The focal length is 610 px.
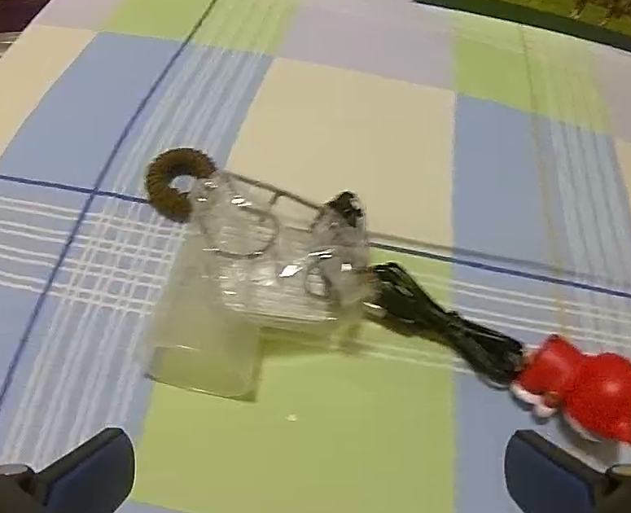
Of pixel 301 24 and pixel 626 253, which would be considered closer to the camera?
pixel 626 253

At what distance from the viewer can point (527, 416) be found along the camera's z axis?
0.986 feet

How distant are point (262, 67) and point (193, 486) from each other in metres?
0.32

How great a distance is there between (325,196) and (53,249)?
167mm

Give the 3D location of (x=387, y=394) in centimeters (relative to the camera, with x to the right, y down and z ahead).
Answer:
(3.6, 6.9, 29.8)

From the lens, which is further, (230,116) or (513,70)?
(513,70)

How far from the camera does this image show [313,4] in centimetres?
52.9

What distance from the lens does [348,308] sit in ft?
0.97

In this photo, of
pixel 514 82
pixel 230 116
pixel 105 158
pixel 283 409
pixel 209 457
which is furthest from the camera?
pixel 514 82

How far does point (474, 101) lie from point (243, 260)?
0.28m

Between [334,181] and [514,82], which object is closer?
[334,181]

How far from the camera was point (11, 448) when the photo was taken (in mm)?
248

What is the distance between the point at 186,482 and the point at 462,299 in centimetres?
18.5

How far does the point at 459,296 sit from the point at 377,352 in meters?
0.07

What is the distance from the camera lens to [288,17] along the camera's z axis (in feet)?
1.66

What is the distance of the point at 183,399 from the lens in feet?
0.92

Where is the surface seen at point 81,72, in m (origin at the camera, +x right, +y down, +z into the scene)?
(-0.176, -0.141, 0.423)

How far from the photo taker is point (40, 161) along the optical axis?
1.194 feet

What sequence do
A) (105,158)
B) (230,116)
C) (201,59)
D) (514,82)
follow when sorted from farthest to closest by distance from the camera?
(514,82), (201,59), (230,116), (105,158)

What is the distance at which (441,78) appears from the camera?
48.3cm

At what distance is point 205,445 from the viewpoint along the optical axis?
0.875 feet

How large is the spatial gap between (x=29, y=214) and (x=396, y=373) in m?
0.23

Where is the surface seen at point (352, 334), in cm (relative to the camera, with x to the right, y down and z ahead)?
(1.9, 4.1, 31.8)
